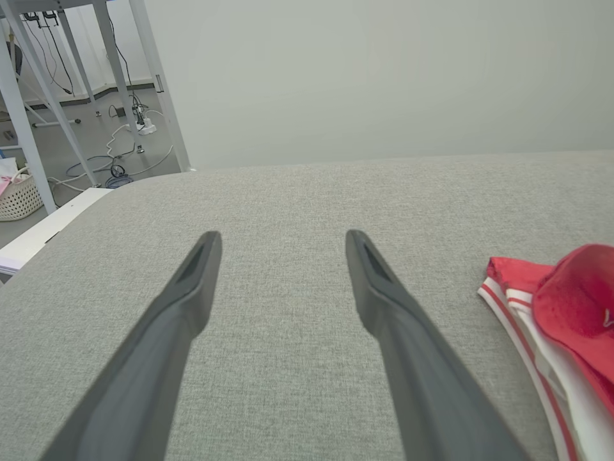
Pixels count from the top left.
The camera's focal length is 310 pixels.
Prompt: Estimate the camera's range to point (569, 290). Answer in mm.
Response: 199 mm.

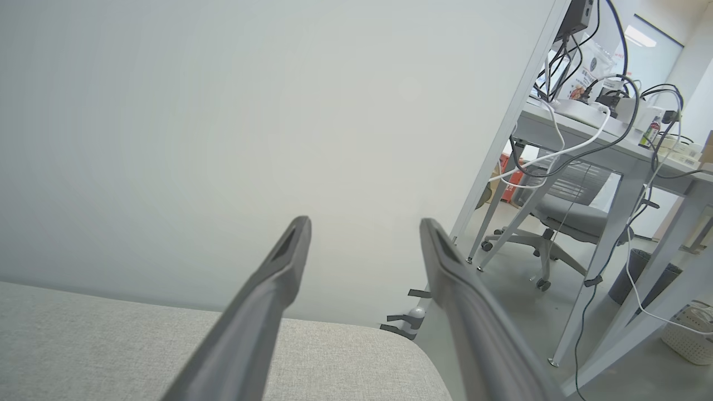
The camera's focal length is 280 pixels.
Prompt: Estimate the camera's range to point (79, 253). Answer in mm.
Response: 519 mm.

